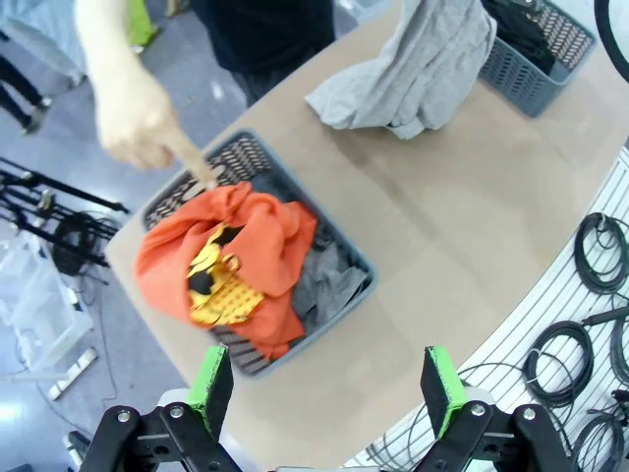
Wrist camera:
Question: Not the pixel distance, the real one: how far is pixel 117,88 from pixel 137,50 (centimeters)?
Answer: 211.9 cm

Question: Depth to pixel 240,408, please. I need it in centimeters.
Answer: 53.8 cm

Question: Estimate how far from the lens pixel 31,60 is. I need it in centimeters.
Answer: 230.6 cm

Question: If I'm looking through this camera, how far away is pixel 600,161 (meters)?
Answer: 0.529 m

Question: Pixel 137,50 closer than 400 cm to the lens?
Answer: yes

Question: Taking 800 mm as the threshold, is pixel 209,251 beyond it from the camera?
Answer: no

